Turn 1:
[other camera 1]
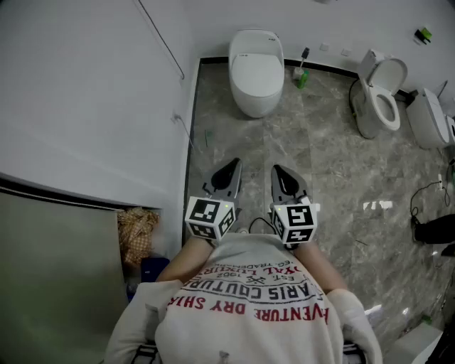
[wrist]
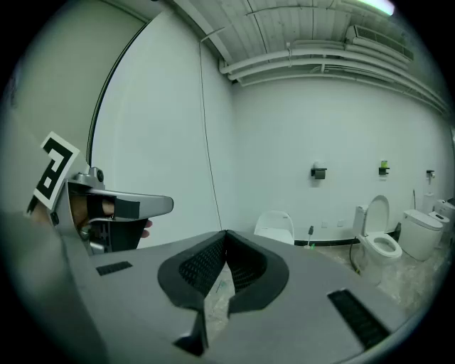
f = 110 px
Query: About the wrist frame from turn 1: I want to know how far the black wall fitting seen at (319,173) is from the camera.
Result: 41.4 inches
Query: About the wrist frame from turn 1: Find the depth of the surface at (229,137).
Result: 54.6 inches
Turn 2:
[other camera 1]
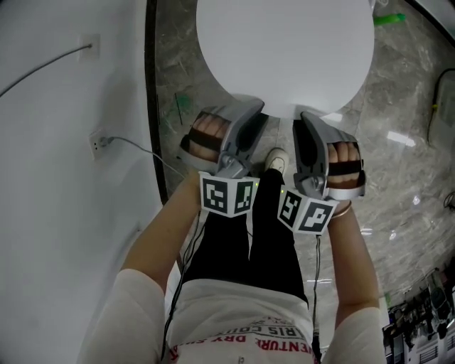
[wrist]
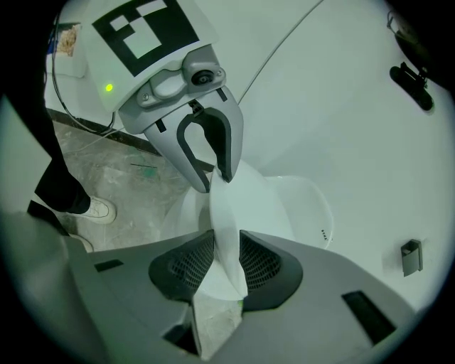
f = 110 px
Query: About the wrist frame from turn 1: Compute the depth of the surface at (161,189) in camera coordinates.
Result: 22.6 inches
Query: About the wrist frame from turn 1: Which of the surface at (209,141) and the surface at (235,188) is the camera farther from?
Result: the surface at (235,188)
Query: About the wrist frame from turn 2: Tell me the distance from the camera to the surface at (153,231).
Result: 17.4 inches
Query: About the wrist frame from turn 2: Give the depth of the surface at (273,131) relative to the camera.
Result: 27.0 inches
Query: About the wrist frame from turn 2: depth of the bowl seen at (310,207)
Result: 15.6 inches
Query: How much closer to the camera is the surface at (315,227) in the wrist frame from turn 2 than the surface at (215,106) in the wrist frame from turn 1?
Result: 29.8 inches
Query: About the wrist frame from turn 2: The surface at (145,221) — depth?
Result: 17.1 inches
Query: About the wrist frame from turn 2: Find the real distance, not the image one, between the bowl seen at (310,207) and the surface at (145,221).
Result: 30.4 inches
